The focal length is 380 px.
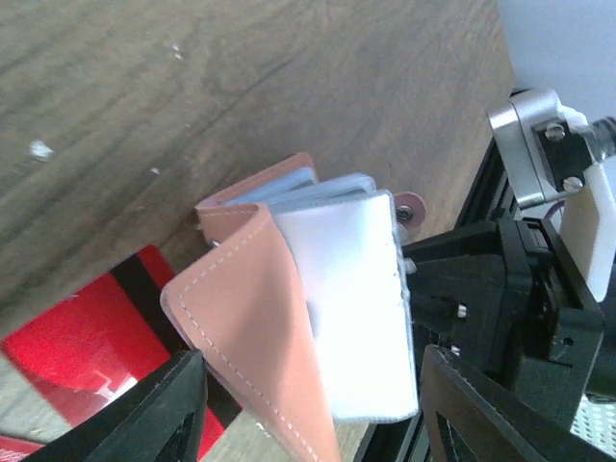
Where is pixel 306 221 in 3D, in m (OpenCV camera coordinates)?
(-0.002, -0.004, 0.122)

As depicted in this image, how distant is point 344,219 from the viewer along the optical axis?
117 millimetres

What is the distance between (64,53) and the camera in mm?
118

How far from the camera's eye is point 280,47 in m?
0.182

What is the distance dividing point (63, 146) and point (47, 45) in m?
0.031

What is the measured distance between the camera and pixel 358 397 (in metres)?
0.135

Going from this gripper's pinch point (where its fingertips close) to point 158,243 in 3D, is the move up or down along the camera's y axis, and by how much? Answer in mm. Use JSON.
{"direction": "up", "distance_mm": 31}

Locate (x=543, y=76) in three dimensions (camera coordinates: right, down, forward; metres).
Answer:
(0.298, -0.203, 0.480)

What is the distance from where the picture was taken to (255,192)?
6.49 inches

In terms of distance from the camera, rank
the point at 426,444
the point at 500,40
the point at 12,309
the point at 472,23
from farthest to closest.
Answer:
the point at 500,40 → the point at 472,23 → the point at 426,444 → the point at 12,309

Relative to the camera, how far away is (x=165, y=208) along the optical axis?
14.2 centimetres

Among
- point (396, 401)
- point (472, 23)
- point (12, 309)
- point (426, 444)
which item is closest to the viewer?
point (12, 309)

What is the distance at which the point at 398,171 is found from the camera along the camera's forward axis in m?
0.261

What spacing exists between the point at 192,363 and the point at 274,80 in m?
0.140

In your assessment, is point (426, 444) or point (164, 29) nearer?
point (164, 29)

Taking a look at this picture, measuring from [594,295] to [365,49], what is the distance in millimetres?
180

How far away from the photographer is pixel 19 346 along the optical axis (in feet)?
0.362

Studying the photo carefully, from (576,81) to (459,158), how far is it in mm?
269

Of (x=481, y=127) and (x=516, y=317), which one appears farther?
(x=481, y=127)

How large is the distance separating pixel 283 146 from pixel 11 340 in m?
0.129

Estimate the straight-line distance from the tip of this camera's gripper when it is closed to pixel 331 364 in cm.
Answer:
4.0

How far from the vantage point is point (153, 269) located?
0.454 feet

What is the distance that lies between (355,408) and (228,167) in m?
0.108

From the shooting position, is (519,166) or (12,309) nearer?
(12,309)

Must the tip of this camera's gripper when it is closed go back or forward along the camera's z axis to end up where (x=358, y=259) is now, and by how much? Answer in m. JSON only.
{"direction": "forward", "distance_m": 0.025}

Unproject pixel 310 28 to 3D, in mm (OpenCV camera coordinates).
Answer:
(-1, -108, 197)

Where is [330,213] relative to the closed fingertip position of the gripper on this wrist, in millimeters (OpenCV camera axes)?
(5, -41, 23)
